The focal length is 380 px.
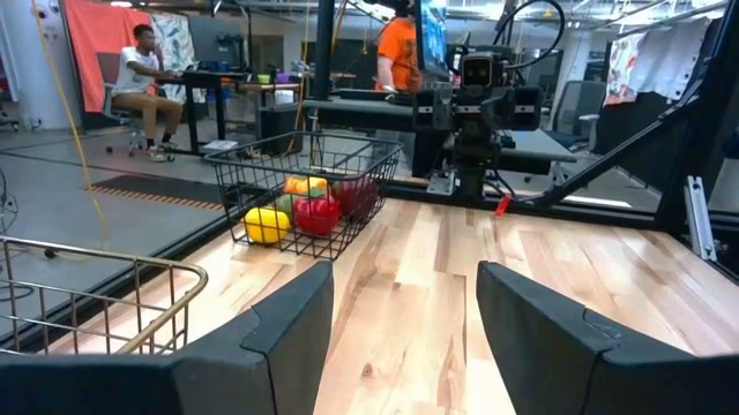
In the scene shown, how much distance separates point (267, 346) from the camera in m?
0.060

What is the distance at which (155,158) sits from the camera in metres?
4.285

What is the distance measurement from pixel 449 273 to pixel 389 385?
0.210m

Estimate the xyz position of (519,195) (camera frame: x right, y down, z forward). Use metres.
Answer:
(0.301, -0.033, 0.768)

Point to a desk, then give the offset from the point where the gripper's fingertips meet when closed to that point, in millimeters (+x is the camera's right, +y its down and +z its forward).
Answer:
(204, 78), offset (-1771, -1407, 3786)

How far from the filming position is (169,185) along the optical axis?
3.467 m

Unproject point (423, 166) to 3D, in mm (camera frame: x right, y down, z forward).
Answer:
(147, -131, 1096)

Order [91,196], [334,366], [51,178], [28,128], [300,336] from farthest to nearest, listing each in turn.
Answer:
[28,128]
[51,178]
[91,196]
[334,366]
[300,336]

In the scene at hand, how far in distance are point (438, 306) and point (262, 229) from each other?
26.1cm

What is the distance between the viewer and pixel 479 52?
1.903ft

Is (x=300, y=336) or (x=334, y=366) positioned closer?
(x=300, y=336)

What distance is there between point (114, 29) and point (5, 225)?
10.608ft

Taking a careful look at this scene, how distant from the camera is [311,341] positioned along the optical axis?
3.18 inches

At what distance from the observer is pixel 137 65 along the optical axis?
3947 millimetres

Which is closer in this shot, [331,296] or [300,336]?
[300,336]

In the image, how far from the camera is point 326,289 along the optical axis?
9.3 cm

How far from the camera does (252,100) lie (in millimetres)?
4773

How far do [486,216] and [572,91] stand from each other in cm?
456.0
